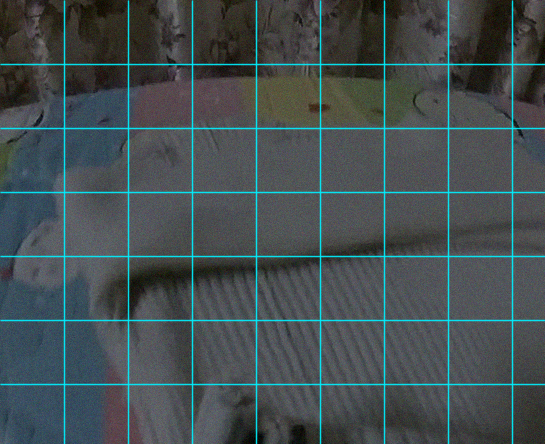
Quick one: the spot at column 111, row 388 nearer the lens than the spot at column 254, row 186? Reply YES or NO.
YES
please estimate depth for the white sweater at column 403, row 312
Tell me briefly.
Maybe 22.5 cm.
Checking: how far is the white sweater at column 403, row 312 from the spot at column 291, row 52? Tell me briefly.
Best guess: 56.6 cm.
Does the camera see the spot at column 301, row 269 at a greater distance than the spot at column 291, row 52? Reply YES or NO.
NO
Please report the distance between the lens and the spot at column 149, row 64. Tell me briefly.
72.8 cm.
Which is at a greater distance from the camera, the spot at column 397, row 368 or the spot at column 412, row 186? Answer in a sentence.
I'd go with the spot at column 412, row 186.
